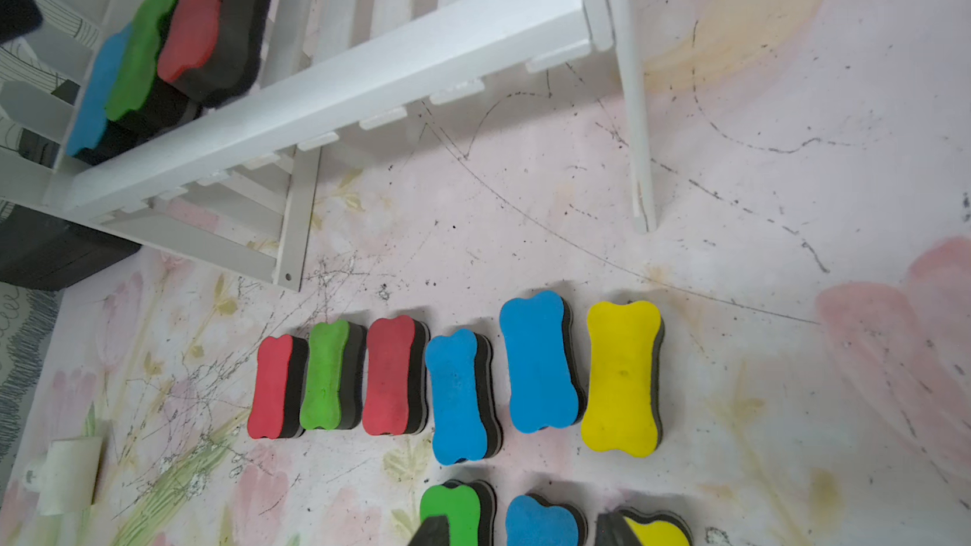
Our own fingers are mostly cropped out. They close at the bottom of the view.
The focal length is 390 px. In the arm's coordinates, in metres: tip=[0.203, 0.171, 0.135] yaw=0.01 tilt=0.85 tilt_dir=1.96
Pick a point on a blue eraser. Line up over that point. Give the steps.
Blue eraser: at (548, 400)
Spot straight below the gripper: (612, 489)
Gap right in the image ≈ -0.027 m
Gap up in the image ≈ 0.041 m
Image right, in the arm's axes = (cos(yaw), sin(yaw)) = (cos(0.01), sin(0.01)) = (1.000, 0.010)
Image up, in the arm's axes = (-sin(yaw), cos(yaw)) = (-0.010, 1.000)
Move = gap right · image right + gap up · image up = -0.027 · (1.000, 0.010) + 0.041 · (-0.010, 1.000) = (-0.027, 0.041) m
Target = tip + move = (0.203, 0.171) + (-0.027, 0.041) = (0.176, 0.212) m
Distance to move = √((-0.027)² + 0.041²) = 0.049 m
Lined up before the move (within 0.02 m)? 0.049 ≥ 0.02, so no
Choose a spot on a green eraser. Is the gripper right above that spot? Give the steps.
Green eraser: at (333, 379)
Spot straight below the gripper: (612, 489)
Gap right in the image ≈ -0.179 m
Gap up in the image ≈ 0.060 m
Image right, in the arm's axes = (cos(yaw), sin(yaw)) = (cos(0.01), sin(0.01)) = (1.000, 0.010)
Image up, in the arm's axes = (-sin(yaw), cos(yaw)) = (-0.010, 1.000)
Move = gap right · image right + gap up · image up = -0.179 · (1.000, 0.010) + 0.060 · (-0.010, 1.000) = (-0.180, 0.058) m
Target = tip + move = (0.203, 0.171) + (-0.180, 0.058) = (0.023, 0.229) m
Distance to move = √((-0.180)² + 0.058²) = 0.189 m
Lined up (within 0.02 m)? 0.189 ≥ 0.02, so no
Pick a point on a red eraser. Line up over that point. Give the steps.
Red eraser: at (283, 354)
Spot straight below the gripper: (612, 489)
Gap right in the image ≈ -0.233 m
Gap up in the image ≈ 0.079 m
Image right, in the arm's axes = (cos(yaw), sin(yaw)) = (cos(0.01), sin(0.01)) = (1.000, 0.010)
Image up, in the arm's axes = (-sin(yaw), cos(yaw)) = (-0.010, 1.000)
Move = gap right · image right + gap up · image up = -0.233 · (1.000, 0.010) + 0.079 · (-0.010, 1.000) = (-0.234, 0.077) m
Target = tip + move = (0.203, 0.171) + (-0.234, 0.077) = (-0.031, 0.248) m
Distance to move = √((-0.234)² + 0.077²) = 0.246 m
Lined up before the move (within 0.02 m)? 0.246 ≥ 0.02, so no
